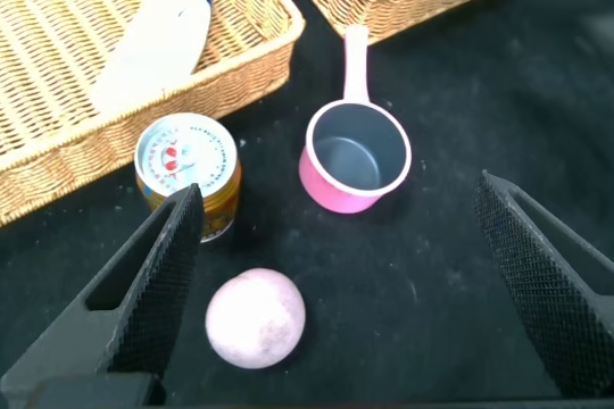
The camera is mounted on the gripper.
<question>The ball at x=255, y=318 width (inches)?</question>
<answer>2.7</answer>
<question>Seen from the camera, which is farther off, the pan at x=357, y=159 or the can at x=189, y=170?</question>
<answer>pan</answer>
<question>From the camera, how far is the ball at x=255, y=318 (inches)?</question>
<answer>9.4</answer>
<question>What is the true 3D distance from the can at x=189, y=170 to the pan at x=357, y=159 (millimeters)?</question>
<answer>174</answer>
